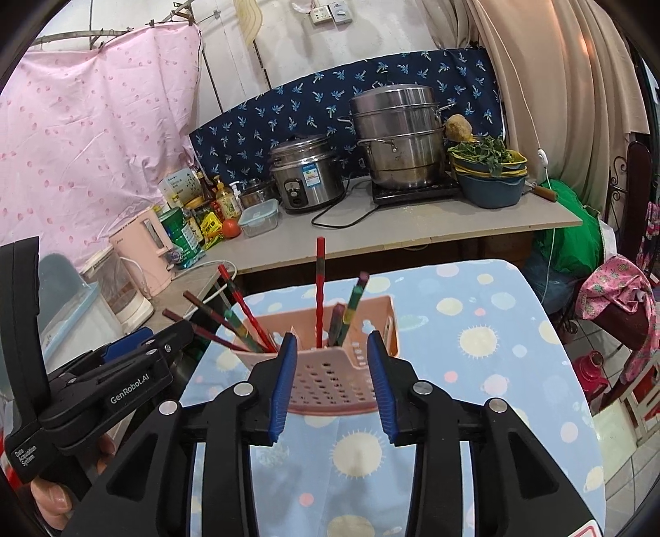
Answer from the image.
Which is closer to the camera if you compare the holder near (330, 372) and point (463, 339)?
the holder near (330, 372)
Which is closer to the camera if you compare point (330, 343) and point (401, 65)?
point (330, 343)
Which is closer to the camera if you compare point (314, 203) and point (407, 308)?
point (407, 308)
